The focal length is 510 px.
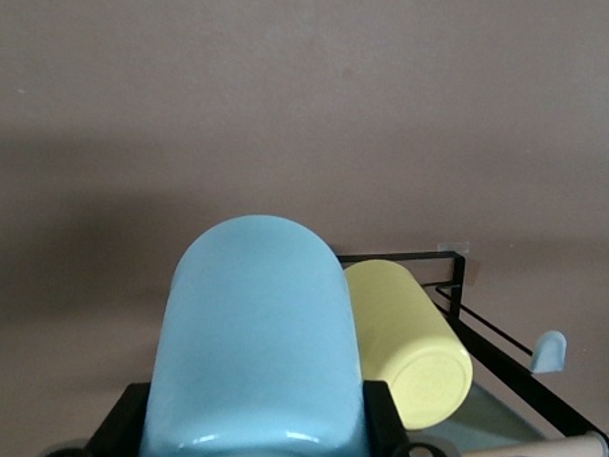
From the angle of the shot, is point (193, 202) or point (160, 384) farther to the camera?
point (193, 202)

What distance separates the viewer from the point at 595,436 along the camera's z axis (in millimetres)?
309

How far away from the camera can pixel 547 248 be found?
1.582 ft

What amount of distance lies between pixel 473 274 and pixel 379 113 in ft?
0.572

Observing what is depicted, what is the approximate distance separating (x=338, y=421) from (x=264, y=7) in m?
0.312

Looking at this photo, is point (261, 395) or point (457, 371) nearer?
point (261, 395)

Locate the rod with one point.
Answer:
[538,453]

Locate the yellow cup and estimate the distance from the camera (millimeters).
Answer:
(413, 342), 284 millimeters

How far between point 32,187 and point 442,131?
0.312m

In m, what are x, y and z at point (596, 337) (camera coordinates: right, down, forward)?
(0.297, 0.110, 0.530)

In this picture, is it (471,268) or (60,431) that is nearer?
(60,431)

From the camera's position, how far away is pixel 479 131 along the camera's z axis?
42.9cm

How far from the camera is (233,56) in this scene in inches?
14.06

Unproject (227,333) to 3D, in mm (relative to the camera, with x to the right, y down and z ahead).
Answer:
(-20, 26, 130)

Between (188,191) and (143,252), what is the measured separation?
56 mm

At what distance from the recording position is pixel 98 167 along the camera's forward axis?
1.153 ft

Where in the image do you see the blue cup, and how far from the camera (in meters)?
(254, 351), 0.123 meters

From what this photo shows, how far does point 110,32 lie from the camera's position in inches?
13.02

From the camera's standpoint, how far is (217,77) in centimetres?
35.8

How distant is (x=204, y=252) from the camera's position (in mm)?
169
